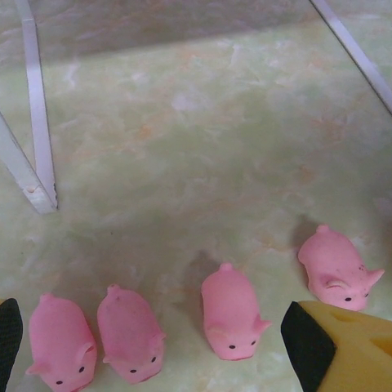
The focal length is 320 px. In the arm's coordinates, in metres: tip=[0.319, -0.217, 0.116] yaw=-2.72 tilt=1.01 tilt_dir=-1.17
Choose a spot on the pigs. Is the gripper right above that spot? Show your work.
Pigs: at (129, 333)
Where the gripper would land: (148, 326)
Gap right in the picture ≈ -0.009 m
Gap up in the picture ≈ -0.004 m
Picture right, in the arm's axes = (cos(yaw), sin(yaw)) = (cos(-2.72), sin(-2.72)) = (-0.912, -0.409)
Picture up, in the arm's axes = (-sin(yaw), cos(yaw)) = (0.409, -0.912)
Move = gap right × picture right + gap up × picture up = -0.009 × (-0.912, -0.409) + (-0.004) × (0.409, -0.912) = (0.007, 0.007) m
Goal = tip + move = (0.319, -0.217) + (0.007, 0.007) = (0.326, -0.210) m
Length of the move = √(0.007² + 0.007²) = 0.010 m
Lined up (within 0.02 m)? 0.010 < 0.02, so yes
